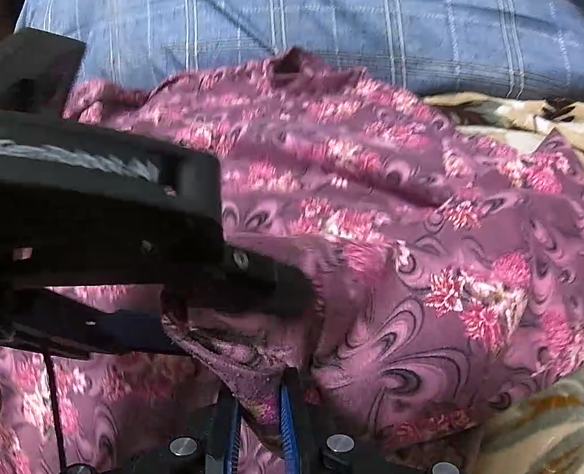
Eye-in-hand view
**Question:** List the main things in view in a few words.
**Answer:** Black gripper, purple floral fabric, blue checked cloth, patterned tan fabric

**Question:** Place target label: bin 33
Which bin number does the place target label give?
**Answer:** Bin 33

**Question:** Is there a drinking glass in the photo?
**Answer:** No, there is no drinking glass in view.

**Question:** In this picture, how far from the camera is the blue checked cloth at [362, 3], in millimeters?
**Answer:** 377 millimeters

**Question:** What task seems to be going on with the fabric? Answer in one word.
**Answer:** Folding

